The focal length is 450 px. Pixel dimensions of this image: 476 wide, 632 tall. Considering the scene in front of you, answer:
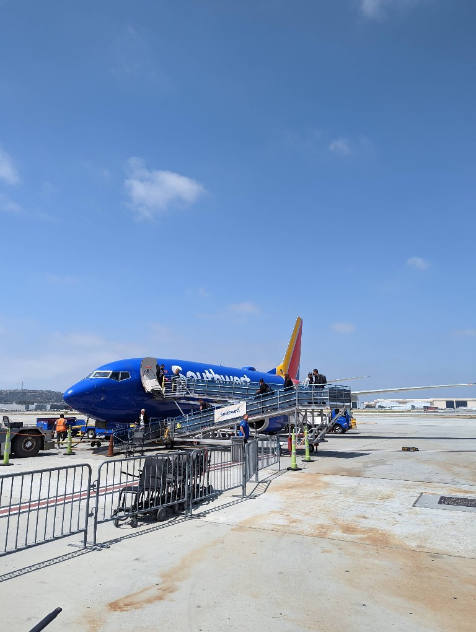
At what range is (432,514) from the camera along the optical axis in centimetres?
952

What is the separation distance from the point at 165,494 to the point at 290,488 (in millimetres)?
4450

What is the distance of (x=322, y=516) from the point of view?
934 cm

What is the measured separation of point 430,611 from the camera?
16.7ft

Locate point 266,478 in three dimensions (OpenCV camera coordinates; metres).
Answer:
(0.89, 5.03, 14.02)

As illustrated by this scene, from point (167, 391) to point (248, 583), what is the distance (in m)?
19.1

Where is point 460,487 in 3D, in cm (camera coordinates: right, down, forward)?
(621, 479, 1267)

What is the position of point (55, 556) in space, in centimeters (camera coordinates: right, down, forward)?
(-277, 366, 689)

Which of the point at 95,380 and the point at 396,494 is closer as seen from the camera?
the point at 396,494

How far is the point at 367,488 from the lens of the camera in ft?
40.7

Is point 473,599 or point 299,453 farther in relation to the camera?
point 299,453

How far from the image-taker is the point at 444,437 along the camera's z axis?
112 ft

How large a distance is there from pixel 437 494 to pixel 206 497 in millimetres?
5979

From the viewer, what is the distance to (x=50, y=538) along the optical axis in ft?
24.1

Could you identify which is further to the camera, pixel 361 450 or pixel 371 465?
pixel 361 450

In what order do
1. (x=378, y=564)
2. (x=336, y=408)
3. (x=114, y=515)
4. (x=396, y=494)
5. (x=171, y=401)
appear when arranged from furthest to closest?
1. (x=171, y=401)
2. (x=336, y=408)
3. (x=396, y=494)
4. (x=114, y=515)
5. (x=378, y=564)

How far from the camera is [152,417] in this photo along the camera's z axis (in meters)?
24.8

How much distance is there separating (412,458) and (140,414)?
13483 mm

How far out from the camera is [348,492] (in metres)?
11.9

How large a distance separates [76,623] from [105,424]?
67.6ft

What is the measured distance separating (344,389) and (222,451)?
26.6ft

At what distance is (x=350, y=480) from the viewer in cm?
1370

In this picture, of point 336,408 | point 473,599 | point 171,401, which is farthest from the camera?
point 171,401
